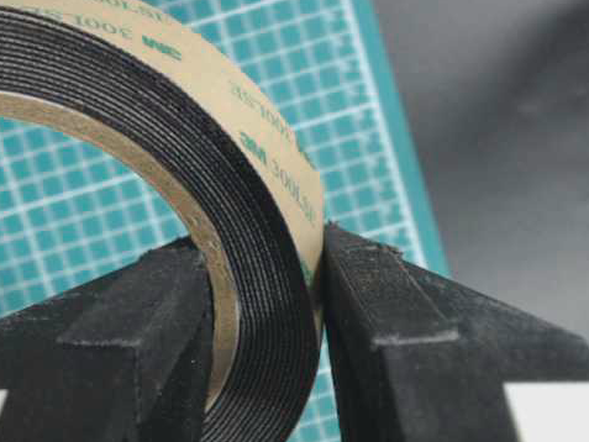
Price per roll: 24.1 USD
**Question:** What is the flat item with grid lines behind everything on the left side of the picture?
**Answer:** It is a green cutting mat with a white grid.

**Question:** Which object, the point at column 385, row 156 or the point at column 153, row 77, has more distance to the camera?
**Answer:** point at column 385, row 156

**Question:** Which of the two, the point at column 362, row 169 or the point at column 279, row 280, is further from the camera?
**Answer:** point at column 362, row 169

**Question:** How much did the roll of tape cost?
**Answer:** Can't tell from the photo.

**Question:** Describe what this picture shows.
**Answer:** A close-up shows a roll of 3M 300LSE tape between dark gripper fingers, above a green gridded cutting mat on a dark grey surface.

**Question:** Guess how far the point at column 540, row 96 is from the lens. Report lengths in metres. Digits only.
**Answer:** 0.317

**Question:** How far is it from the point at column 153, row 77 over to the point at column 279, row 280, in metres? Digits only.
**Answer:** 0.040

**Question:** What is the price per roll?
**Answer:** 24.1 USD

